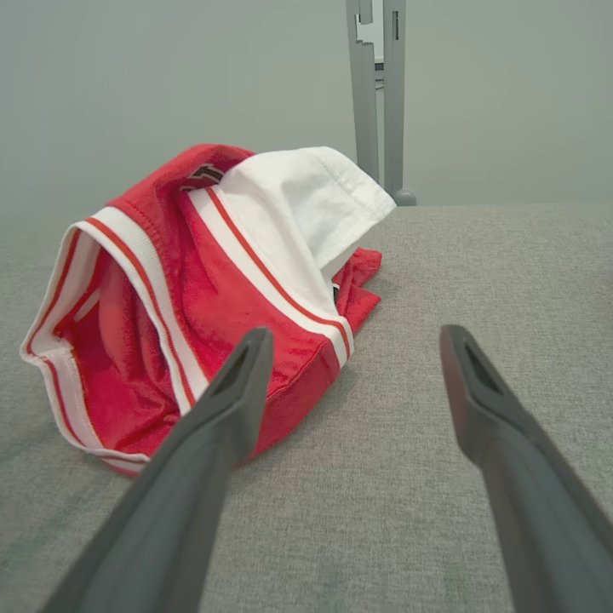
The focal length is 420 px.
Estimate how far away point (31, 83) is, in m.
0.68
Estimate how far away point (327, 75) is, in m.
0.63
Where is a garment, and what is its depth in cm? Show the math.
Position in the image: (180, 254)
Endpoints: (67, 230), (341, 369)
Span in pixels = √((341 - 67)² + (369 - 230)²) = 307 px
Real span ≈ 15.1 cm
Distance from the camera = focal length × real span / span in pixels = 420 × 15.1 / 307 = 20.7 cm
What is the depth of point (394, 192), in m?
0.75
